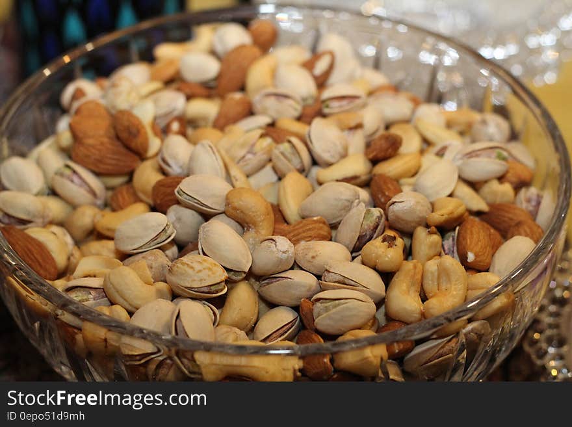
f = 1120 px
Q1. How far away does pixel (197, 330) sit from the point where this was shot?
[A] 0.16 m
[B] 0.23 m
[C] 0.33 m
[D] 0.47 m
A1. C

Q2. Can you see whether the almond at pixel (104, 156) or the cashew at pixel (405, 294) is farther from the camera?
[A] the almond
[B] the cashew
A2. A

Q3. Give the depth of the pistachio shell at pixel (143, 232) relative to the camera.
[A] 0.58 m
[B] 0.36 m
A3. B

